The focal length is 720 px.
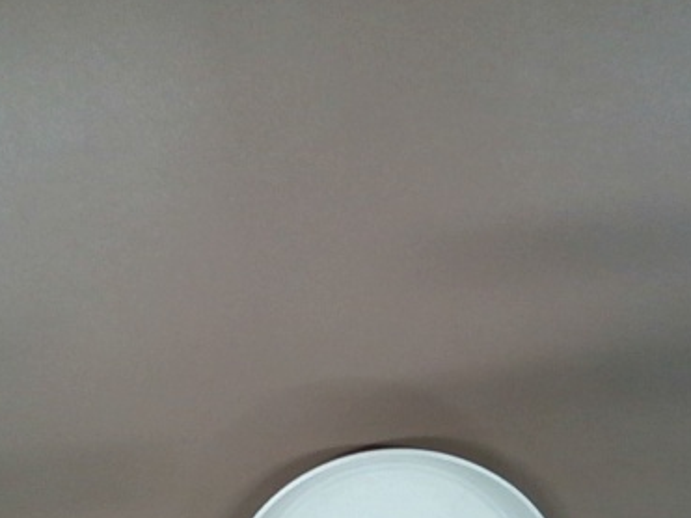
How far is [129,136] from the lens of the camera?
1.252ft

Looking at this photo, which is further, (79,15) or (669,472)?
(669,472)

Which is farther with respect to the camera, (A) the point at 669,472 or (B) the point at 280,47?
(A) the point at 669,472

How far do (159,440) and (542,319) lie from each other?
0.740ft

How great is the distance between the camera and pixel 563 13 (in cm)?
38.0

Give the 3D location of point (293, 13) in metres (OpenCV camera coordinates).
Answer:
(-0.027, -0.123, 0.377)

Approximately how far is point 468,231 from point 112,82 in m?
0.201

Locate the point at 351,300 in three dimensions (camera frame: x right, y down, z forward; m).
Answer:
(0.003, 0.023, 0.394)

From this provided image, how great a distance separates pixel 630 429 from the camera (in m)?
0.405

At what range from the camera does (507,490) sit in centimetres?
38.9

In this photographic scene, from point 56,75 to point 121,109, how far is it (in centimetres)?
3.7

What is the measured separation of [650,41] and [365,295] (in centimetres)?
19.3

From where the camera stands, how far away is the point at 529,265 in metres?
0.394

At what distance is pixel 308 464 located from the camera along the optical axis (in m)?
0.404

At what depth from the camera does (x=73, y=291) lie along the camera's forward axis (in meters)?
0.390

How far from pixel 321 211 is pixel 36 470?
0.223m

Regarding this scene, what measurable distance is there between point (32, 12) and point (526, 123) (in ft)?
0.850

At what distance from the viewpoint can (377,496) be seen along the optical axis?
1.322 feet

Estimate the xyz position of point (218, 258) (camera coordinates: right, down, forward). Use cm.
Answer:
(-6.9, 0.0, 39.0)

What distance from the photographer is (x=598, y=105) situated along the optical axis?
15.16 inches
